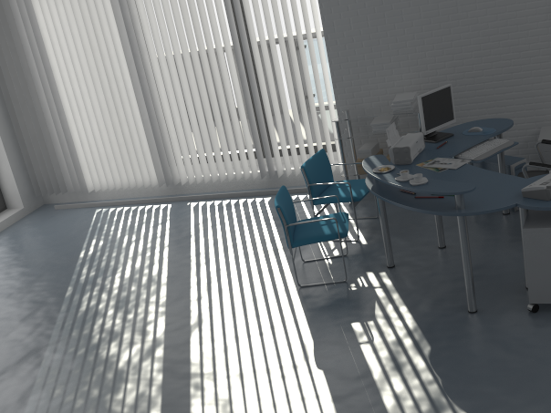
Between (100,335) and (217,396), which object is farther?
(100,335)

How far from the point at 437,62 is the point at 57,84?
4.34 m

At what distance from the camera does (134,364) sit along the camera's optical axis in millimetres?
5746

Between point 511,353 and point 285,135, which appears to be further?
point 285,135

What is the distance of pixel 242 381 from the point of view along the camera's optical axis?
523cm

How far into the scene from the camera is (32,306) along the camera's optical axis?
7.14 metres

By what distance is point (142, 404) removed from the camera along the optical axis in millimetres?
5202

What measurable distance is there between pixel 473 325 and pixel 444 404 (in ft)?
3.00

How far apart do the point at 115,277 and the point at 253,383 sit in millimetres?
2642

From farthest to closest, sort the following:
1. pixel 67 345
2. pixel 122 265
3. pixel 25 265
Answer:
1. pixel 25 265
2. pixel 122 265
3. pixel 67 345

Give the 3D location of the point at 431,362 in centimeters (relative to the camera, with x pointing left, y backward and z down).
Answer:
(-97, -502, 97)

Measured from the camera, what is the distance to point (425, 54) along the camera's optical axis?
25.2 ft

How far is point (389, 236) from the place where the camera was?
637 centimetres

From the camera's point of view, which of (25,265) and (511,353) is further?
(25,265)

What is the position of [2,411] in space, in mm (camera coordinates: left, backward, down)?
(1889, -5464, 1418)

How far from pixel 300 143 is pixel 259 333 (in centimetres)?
320

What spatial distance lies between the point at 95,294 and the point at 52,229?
7.76ft

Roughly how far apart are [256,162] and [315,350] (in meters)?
4.18

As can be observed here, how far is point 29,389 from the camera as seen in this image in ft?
18.7

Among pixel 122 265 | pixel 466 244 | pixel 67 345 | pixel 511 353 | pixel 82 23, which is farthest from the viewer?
pixel 82 23

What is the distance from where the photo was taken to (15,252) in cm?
867

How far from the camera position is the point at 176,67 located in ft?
30.6

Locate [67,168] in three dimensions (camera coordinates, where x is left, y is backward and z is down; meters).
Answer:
(2.55, -9.87, -0.47)
